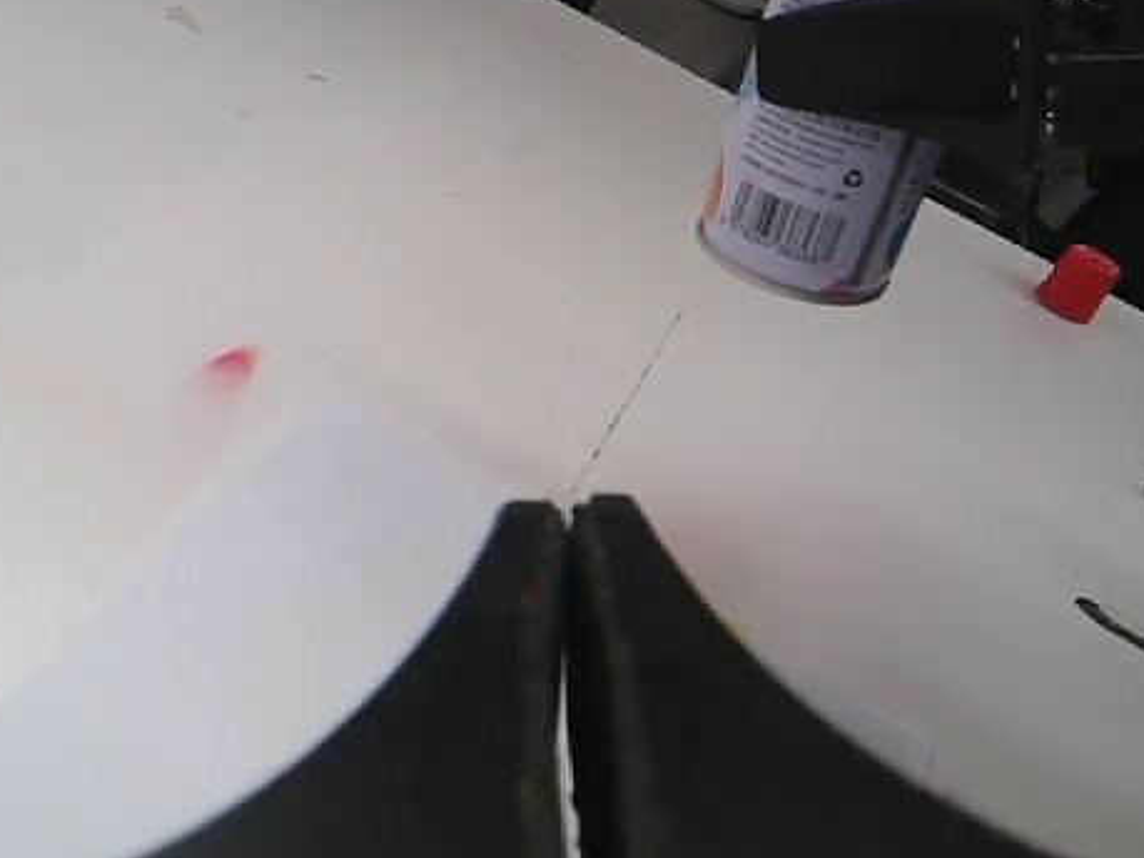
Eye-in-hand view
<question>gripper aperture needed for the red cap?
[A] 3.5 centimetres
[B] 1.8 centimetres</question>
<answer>[A]</answer>
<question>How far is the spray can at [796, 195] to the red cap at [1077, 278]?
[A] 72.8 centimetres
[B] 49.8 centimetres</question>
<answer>[B]</answer>
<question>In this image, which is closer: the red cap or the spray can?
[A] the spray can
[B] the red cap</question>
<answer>[A]</answer>
